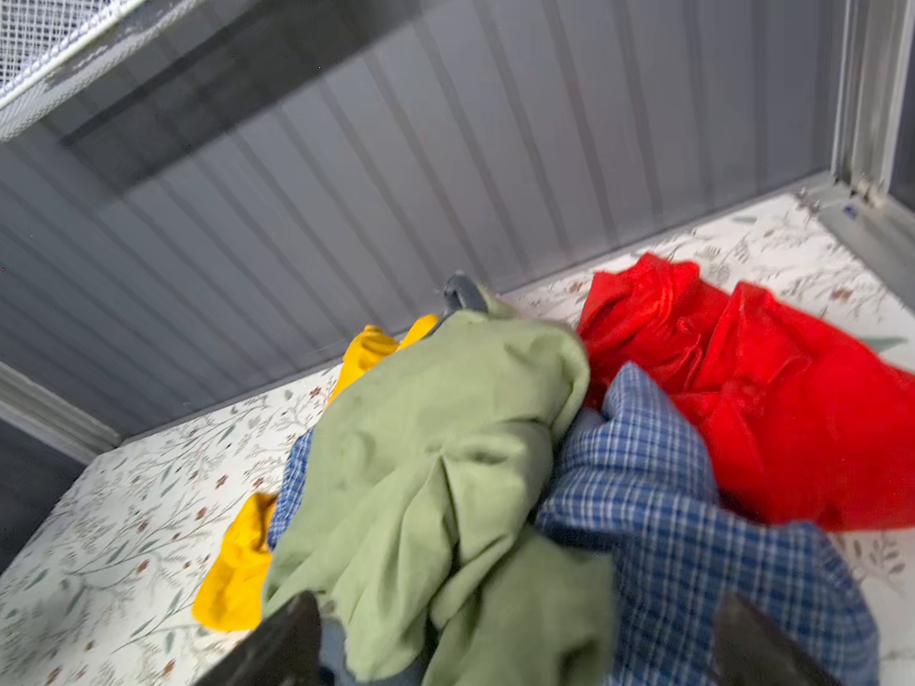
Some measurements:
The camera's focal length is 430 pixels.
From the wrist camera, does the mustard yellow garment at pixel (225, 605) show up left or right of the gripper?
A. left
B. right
A
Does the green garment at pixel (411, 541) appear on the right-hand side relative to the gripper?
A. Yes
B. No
B
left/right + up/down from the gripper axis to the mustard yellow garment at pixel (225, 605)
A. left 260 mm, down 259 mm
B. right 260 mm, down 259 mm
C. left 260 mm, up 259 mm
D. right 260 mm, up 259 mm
A
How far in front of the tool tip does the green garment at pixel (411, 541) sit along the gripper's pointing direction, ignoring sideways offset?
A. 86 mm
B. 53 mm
B
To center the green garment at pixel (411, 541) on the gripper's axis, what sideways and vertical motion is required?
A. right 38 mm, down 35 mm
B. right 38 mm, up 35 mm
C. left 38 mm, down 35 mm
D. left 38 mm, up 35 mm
C
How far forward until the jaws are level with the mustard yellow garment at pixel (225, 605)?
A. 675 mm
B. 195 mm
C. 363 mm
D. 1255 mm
B
